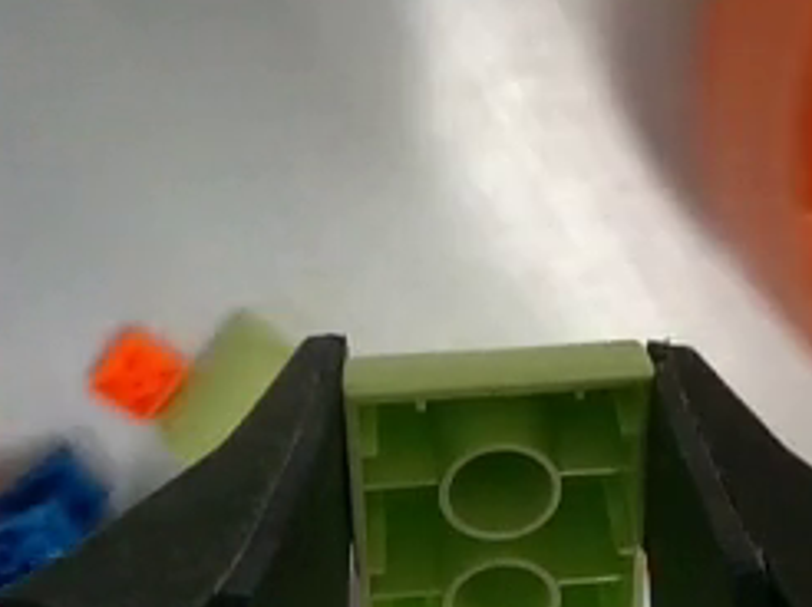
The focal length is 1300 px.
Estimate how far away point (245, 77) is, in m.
0.284
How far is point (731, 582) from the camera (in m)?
0.082
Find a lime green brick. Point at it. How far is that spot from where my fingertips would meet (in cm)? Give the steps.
Where the fingertips would meet: at (504, 367), depth ≈ 14.9 cm
Lime green brick: at (500, 542), depth ≈ 13.1 cm
Forward = object depth − fingertip depth = 13.1 − 14.9 = -1.8 cm
Right of the fingertips ≈ 0.0 cm
Down from the fingertips ≈ 1.5 cm
Distance = √(forward² + right² + down²) = √((-1.8)² + 0.0² + 1.5²) = 2.3 cm
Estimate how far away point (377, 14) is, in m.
0.286
